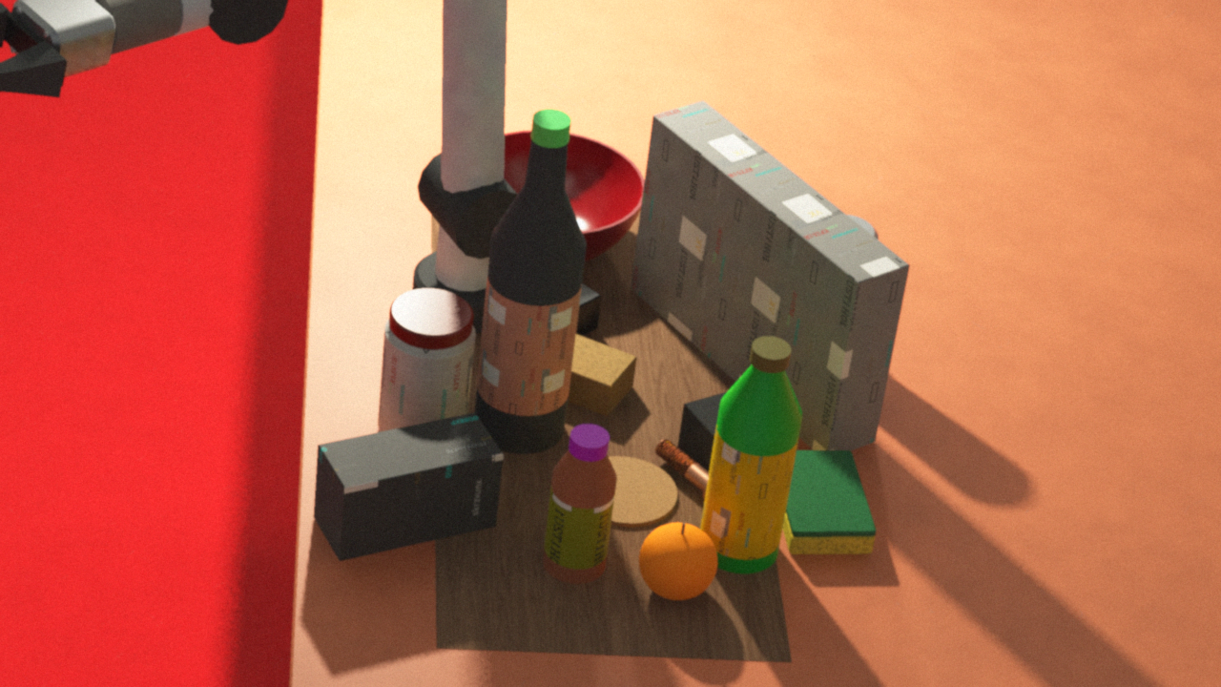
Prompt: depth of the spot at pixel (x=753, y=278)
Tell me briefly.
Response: It's about 2.52 m away.

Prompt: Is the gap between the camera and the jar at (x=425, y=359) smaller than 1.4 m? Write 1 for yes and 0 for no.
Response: 0

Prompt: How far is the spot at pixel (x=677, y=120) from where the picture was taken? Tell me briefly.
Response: Around 2.57 m.

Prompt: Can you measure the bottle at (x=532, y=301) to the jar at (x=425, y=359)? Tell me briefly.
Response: About 0.10 m, straight-line.

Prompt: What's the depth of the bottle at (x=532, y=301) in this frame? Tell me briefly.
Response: 2.39 m.

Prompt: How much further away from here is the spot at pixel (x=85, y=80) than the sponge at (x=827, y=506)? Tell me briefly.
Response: It's 1.69 m farther away.

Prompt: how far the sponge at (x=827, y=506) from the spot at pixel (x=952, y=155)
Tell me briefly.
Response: About 0.61 m.

